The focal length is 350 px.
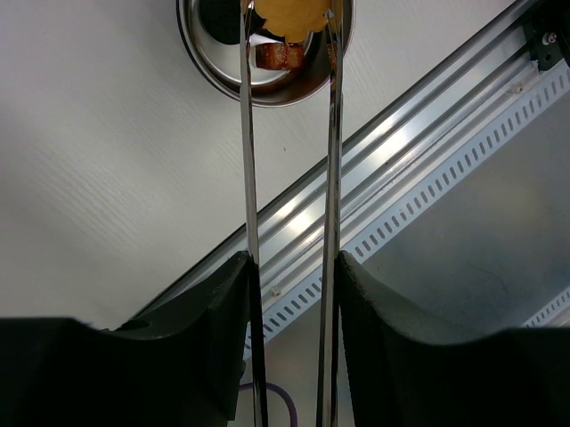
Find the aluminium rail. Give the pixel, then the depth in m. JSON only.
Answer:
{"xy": [419, 132], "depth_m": 0.368}

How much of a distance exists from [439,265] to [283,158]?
268 millimetres

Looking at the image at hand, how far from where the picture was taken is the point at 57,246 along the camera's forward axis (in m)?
0.30

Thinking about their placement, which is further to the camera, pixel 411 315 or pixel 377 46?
pixel 377 46

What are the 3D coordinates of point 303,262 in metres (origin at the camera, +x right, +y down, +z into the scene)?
(0.015, 0.054, 0.389)

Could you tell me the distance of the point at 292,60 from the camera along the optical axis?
0.28m

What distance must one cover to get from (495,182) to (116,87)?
0.43m

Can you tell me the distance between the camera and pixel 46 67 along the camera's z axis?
250 millimetres

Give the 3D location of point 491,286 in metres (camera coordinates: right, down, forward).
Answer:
(0.296, 0.106, 0.506)

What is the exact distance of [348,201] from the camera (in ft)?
1.23

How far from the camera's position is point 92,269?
0.32 m

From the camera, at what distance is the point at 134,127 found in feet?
0.93

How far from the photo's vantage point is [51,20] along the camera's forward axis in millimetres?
241

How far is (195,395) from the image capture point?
6.9cm

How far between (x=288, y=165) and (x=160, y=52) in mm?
145

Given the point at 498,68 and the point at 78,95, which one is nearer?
the point at 78,95

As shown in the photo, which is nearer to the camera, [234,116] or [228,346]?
[228,346]

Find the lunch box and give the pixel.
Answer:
(199,53)

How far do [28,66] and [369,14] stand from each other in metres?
0.27
